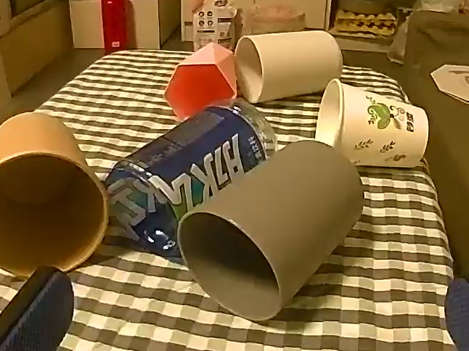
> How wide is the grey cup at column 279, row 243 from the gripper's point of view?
It's about 6.5 cm across.
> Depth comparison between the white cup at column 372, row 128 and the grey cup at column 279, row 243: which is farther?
The farther one is the white cup.
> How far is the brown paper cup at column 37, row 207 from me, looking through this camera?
30.6 cm, roughly.
